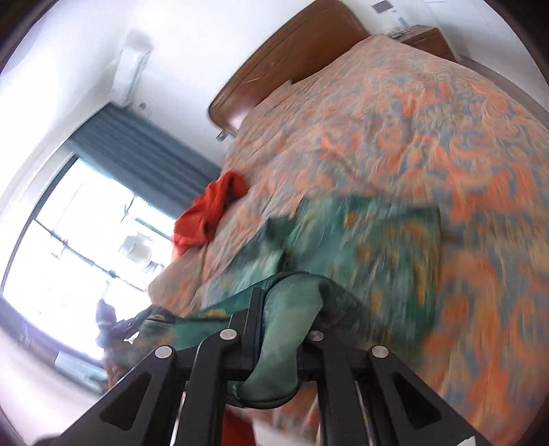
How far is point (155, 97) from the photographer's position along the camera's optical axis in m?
1.85

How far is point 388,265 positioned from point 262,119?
60.81 inches

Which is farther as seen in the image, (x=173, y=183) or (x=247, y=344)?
(x=173, y=183)

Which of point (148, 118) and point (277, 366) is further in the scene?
point (148, 118)

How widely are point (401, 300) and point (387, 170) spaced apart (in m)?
0.26

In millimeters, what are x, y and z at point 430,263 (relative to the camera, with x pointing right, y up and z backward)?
(196, -34, -203)

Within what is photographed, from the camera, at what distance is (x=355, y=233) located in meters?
0.32

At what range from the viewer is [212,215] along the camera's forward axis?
99.9 centimetres

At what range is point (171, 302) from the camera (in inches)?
32.26

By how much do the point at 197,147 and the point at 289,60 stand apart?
1662 millimetres

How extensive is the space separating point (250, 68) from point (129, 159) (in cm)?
168.0

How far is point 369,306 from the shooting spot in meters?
0.23

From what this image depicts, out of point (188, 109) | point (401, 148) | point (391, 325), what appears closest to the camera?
point (391, 325)

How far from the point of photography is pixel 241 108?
181.9cm

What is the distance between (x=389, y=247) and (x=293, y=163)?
531mm

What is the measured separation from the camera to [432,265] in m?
0.20

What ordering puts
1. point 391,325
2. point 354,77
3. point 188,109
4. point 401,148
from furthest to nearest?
point 188,109 > point 354,77 > point 401,148 > point 391,325

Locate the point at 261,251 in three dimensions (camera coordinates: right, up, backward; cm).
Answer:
(-2.1, -3.9, -52.4)

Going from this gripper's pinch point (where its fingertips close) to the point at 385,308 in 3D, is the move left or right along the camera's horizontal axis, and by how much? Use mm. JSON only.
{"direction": "right", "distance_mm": 137}

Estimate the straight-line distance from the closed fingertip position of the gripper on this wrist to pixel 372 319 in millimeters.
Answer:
163

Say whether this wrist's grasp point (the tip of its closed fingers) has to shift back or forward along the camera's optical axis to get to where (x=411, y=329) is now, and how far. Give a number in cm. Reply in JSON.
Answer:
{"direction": "forward", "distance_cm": 5.1}

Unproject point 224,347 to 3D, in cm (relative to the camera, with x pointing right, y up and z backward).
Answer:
(-1.6, -4.1, -6.9)

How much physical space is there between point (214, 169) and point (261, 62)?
1.58 metres

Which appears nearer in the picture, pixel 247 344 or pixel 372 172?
pixel 247 344

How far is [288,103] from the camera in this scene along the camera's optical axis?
49.99 inches

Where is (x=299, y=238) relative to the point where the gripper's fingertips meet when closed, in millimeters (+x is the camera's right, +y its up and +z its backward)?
(60, 30, -298)

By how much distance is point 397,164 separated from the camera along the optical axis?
0.33 meters
